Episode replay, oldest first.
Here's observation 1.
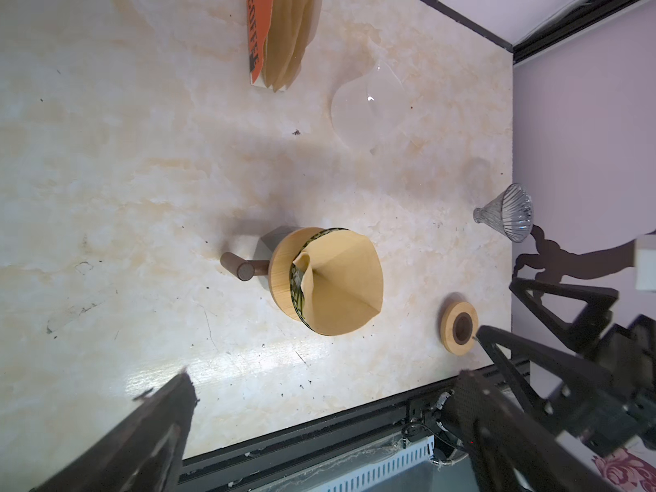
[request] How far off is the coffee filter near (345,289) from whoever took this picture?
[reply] 302 millimeters
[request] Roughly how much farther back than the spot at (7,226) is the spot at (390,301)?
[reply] 236 millimeters
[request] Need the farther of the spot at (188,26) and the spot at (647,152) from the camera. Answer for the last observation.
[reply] The spot at (647,152)
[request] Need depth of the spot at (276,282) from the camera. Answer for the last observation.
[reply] 290 millimeters
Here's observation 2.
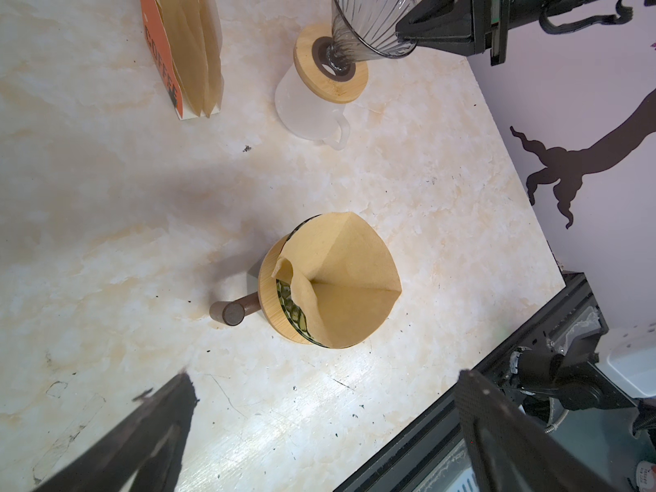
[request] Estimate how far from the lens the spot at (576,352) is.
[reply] 389 millimeters
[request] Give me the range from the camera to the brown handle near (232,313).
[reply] 238 millimeters
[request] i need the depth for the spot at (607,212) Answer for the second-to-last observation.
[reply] 582 millimeters
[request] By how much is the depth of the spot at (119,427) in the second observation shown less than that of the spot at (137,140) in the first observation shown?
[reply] 246 millimeters
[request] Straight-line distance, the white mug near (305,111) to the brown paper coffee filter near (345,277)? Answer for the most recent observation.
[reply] 228 millimeters
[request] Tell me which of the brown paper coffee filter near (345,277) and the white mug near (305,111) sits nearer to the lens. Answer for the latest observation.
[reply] The brown paper coffee filter
